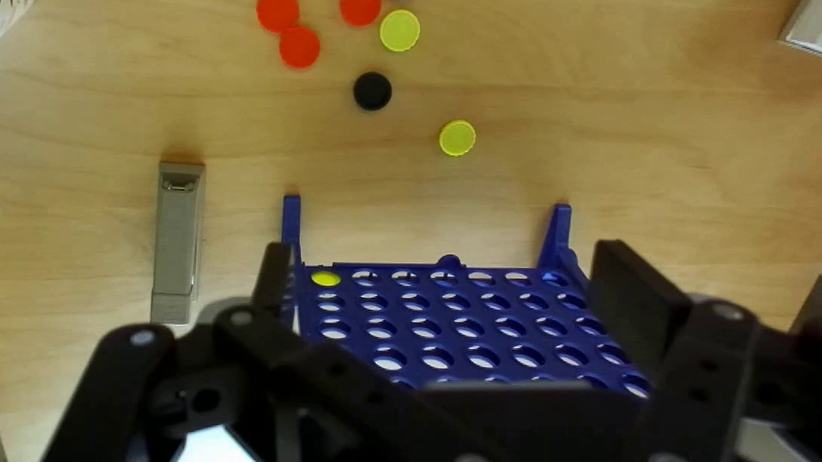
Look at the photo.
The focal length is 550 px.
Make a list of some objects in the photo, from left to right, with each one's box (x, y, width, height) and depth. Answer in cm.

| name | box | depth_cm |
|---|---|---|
| red disc | [279, 26, 41, 43] | 43.7 |
| blue connect four grid | [282, 196, 367, 201] | 42.3 |
| yellow disc | [311, 271, 30, 16] | 46.5 |
| black disc | [353, 72, 39, 39] | 45.9 |
| yellow disc | [380, 9, 40, 43] | 44.1 |
| yellow disc | [439, 119, 37, 38] | 49.0 |

